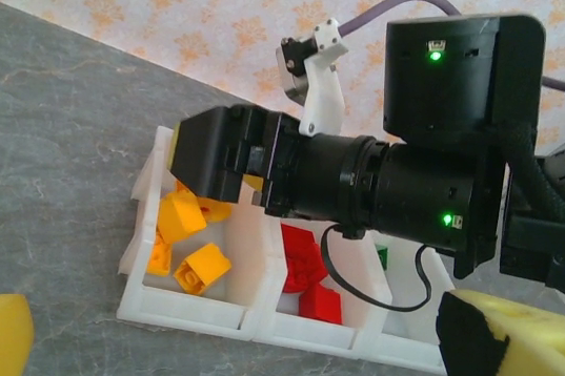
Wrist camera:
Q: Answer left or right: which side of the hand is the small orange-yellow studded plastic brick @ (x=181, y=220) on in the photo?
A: Left
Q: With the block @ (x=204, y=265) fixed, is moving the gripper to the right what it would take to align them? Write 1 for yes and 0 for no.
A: 0
